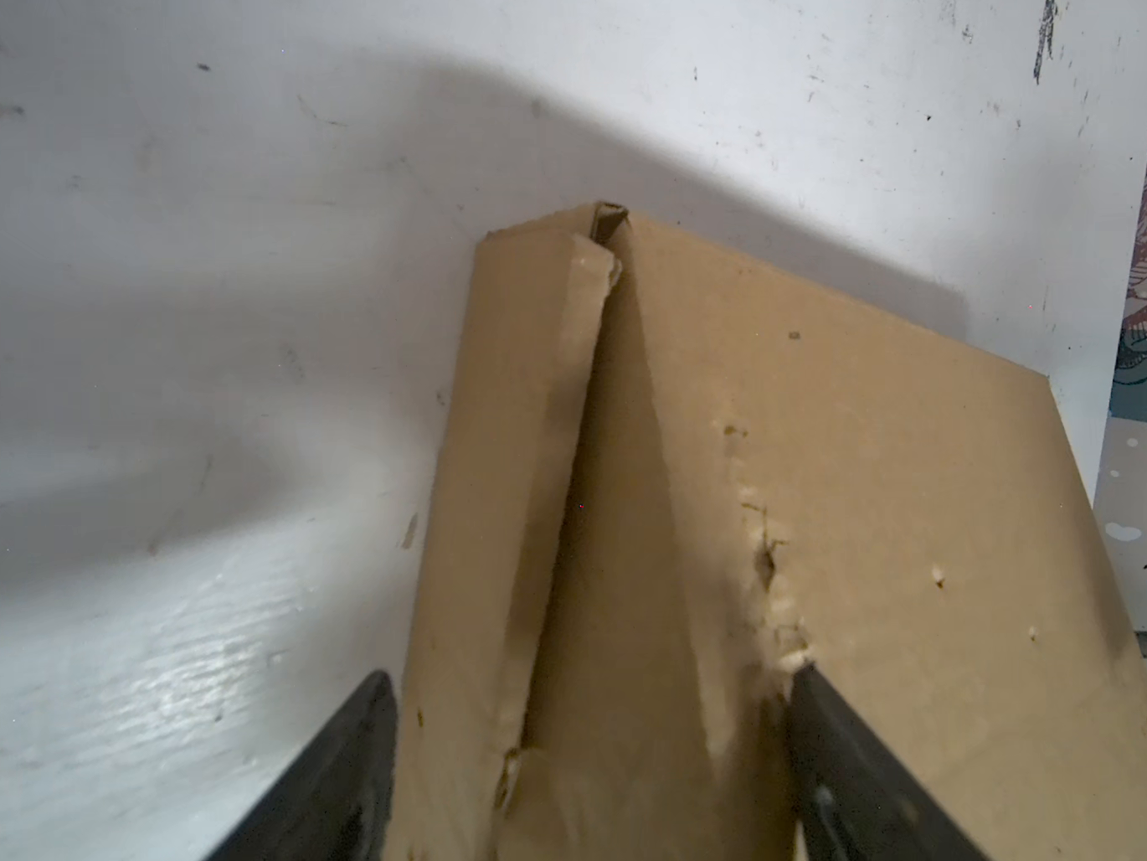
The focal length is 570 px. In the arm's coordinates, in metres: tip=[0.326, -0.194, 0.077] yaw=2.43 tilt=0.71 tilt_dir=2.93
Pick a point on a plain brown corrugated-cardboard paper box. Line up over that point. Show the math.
Plain brown corrugated-cardboard paper box: at (821, 498)
Going straight down, the gripper lands at: (443, 568)
Error right in the picture ~ 0.062 m
Error up in the picture ~ 0.019 m
Picture right, in the arm's axes = (cos(yaw), sin(yaw)) = (cos(2.43), sin(2.43)) = (-0.757, 0.653)
Picture up, in the arm's axes = (-sin(yaw), cos(yaw)) = (-0.653, -0.757)
Move = error right * picture right + error up * picture up = 0.062 * (-0.757, 0.653) + 0.019 * (-0.653, -0.757) = (-0.059, 0.026) m
Target = tip + move = (0.326, -0.194) + (-0.059, 0.026) = (0.267, -0.168) m
Length of the move = sqrt((-0.059)**2 + 0.026**2) = 0.064 m
Lined up before moving (within 0.02 m)? 0.064 >= 0.02, so no
